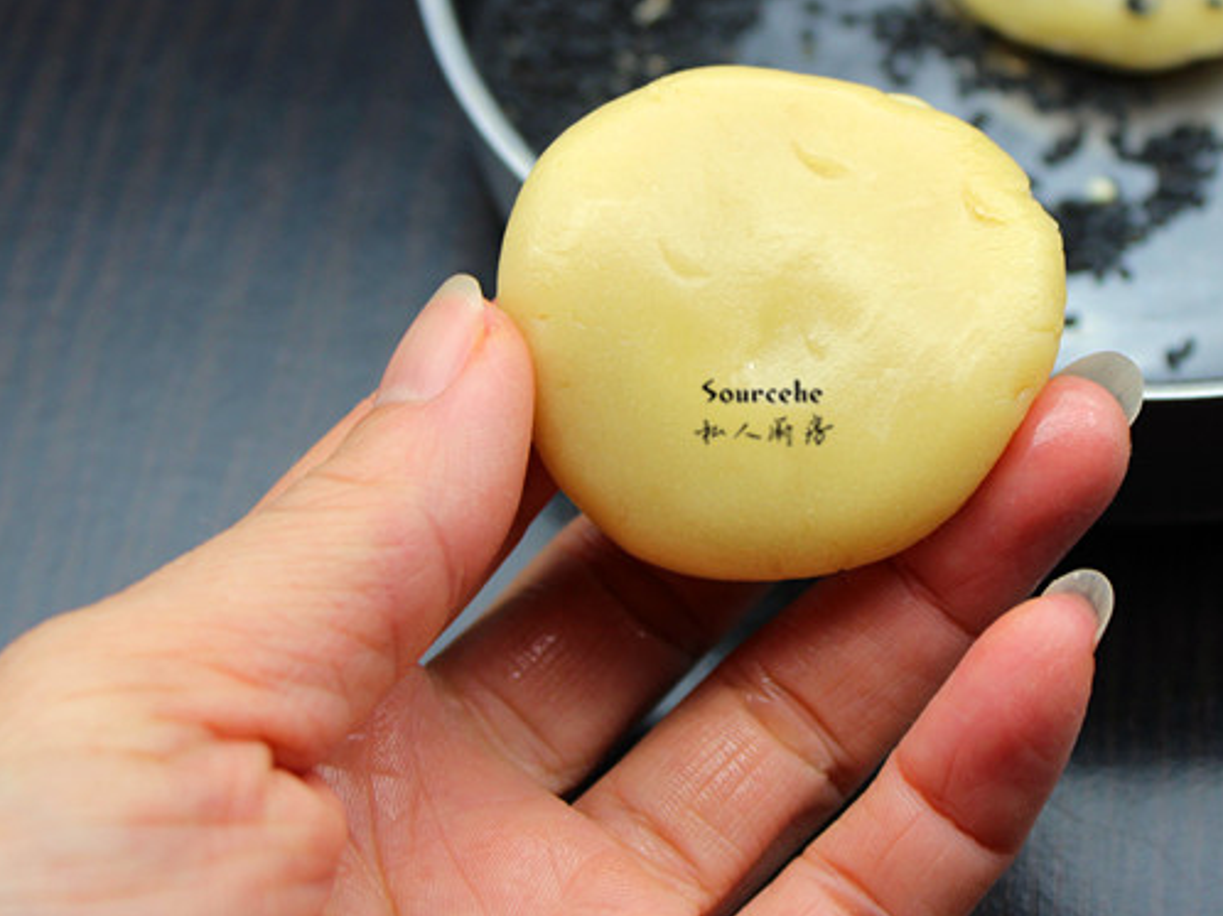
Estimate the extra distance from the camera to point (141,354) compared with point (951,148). 9.1 cm.
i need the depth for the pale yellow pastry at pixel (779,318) 26.5 cm.
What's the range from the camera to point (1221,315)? 34.9 cm.
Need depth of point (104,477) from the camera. 34.7 cm.
